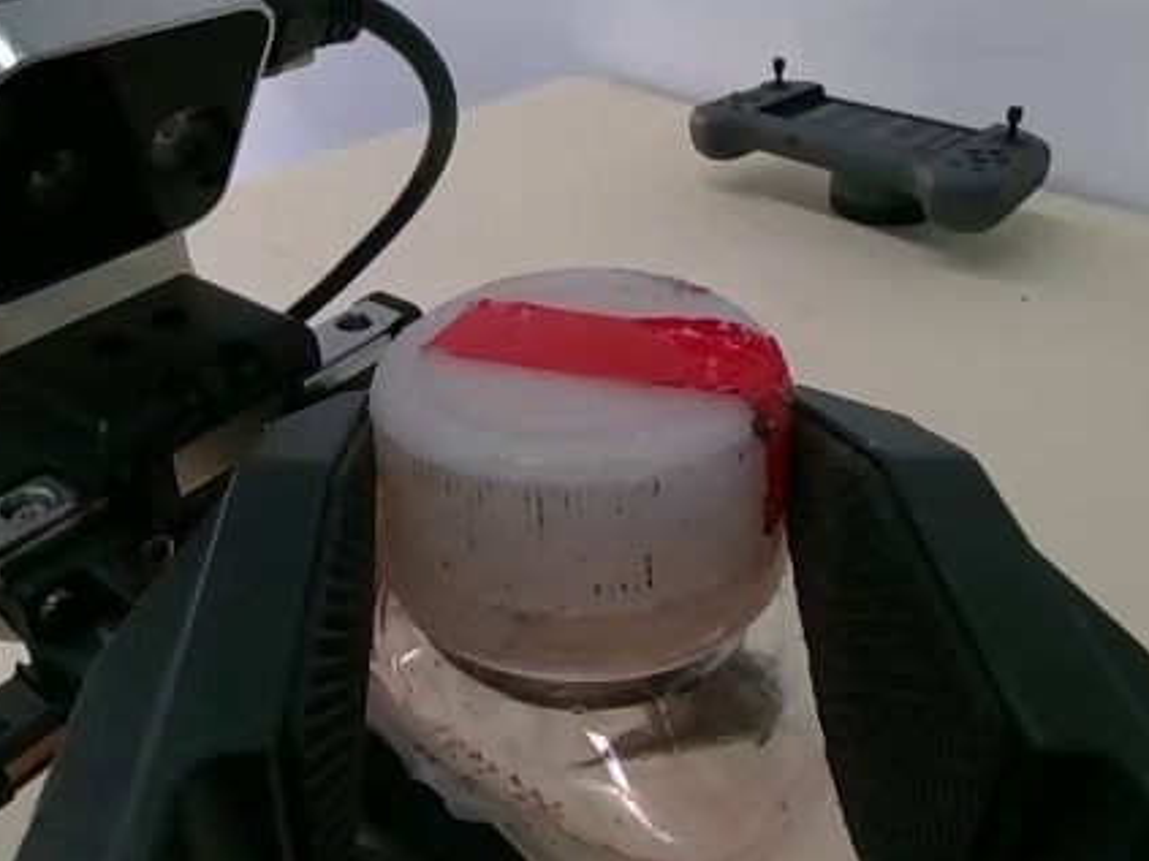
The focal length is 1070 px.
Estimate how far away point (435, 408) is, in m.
0.093
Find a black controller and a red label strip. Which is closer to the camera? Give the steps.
Black controller: at (903, 167), depth ≈ 55.8 cm
Red label strip: at (715, 357), depth ≈ 9.3 cm
Comparison: 9.3 < 55.8
Closer to the camera: red label strip
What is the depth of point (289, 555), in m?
0.070
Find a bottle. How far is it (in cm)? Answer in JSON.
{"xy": [590, 669], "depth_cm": 9.1}
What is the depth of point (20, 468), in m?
0.156
